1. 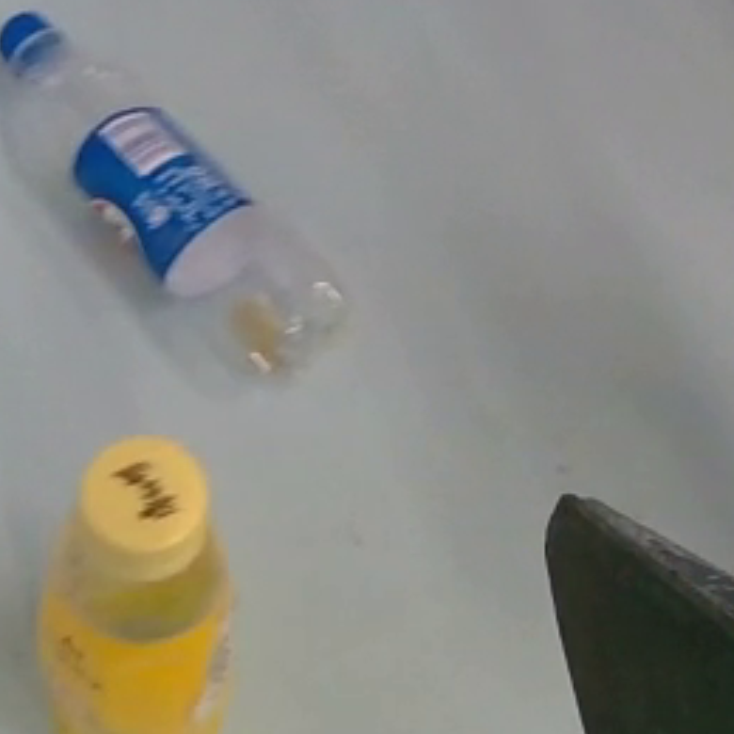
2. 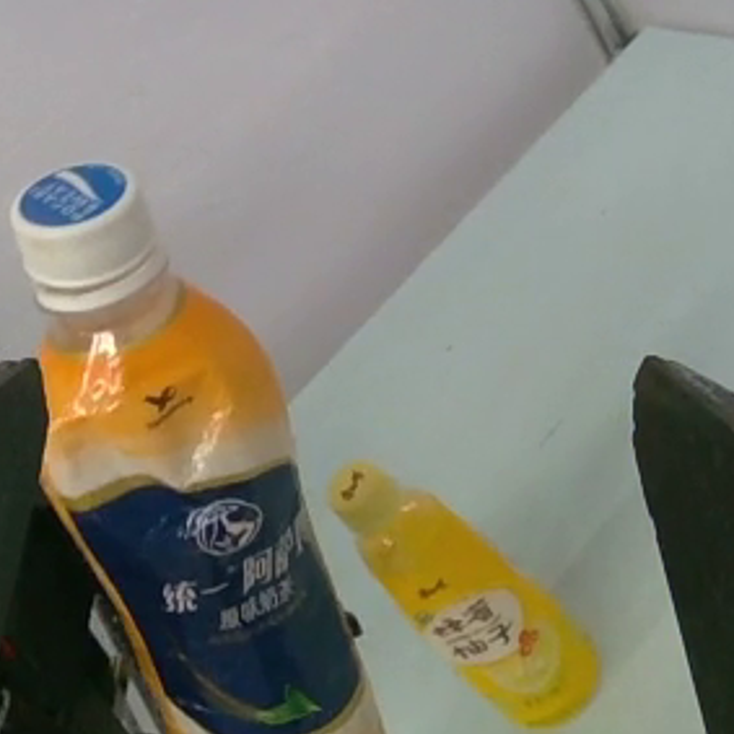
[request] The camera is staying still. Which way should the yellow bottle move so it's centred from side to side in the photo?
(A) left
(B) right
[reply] A
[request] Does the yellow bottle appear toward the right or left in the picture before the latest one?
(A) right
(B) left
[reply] B
